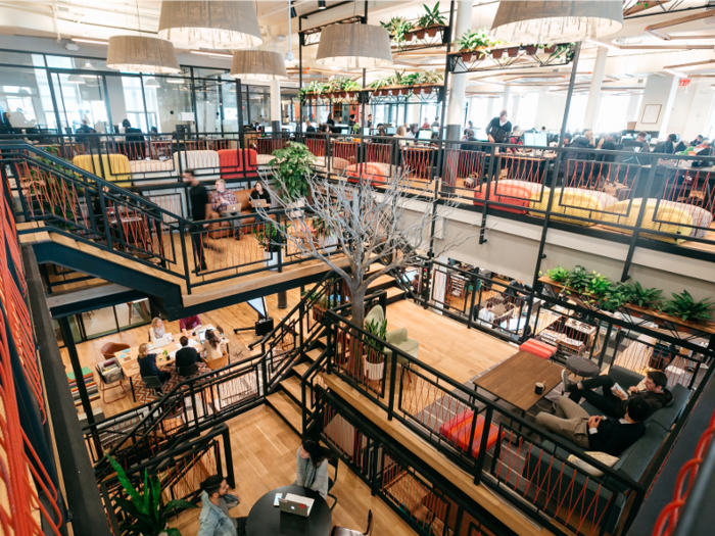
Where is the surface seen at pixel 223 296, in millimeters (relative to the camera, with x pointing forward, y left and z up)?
(6309, 2095, -446)

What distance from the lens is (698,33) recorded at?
9086 millimetres

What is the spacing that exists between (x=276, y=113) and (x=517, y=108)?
60.1ft

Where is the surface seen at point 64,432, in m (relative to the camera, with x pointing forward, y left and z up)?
(1.12, 0.81, -0.46)

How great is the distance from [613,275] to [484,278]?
1.80 meters

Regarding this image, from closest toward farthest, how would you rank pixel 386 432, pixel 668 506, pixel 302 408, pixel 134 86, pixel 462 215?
pixel 668 506 → pixel 386 432 → pixel 302 408 → pixel 462 215 → pixel 134 86

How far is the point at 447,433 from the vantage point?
14.8ft

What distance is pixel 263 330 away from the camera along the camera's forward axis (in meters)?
8.83

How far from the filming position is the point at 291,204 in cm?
667

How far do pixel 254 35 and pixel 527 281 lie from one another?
233 inches

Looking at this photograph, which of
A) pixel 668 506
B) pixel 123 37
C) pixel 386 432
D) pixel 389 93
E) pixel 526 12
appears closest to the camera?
pixel 668 506

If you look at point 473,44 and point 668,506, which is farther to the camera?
point 473,44

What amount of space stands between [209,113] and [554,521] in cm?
1600

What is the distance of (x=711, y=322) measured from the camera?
502cm

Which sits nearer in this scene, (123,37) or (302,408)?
(123,37)

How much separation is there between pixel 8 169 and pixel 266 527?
7587 mm

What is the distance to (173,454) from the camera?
16.4 ft

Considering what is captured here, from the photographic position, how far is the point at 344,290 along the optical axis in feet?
24.1

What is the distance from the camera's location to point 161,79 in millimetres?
14141

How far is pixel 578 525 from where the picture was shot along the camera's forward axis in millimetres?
3588

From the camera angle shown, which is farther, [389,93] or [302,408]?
[389,93]

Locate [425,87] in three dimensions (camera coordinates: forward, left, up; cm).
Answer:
(840, -141, 375)

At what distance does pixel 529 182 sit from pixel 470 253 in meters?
1.62
